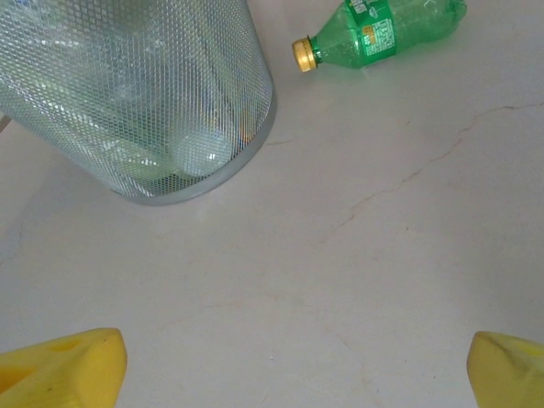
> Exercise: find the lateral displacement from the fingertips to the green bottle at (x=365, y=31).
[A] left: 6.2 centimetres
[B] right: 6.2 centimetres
[B] right: 6.2 centimetres
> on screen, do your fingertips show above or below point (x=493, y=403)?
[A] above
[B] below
[A] above
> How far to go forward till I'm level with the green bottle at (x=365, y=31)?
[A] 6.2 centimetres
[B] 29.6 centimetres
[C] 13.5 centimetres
[B] 29.6 centimetres
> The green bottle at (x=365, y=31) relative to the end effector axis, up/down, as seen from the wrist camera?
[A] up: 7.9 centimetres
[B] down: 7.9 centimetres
[A] up: 7.9 centimetres
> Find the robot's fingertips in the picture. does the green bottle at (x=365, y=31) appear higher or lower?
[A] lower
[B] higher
[B] higher
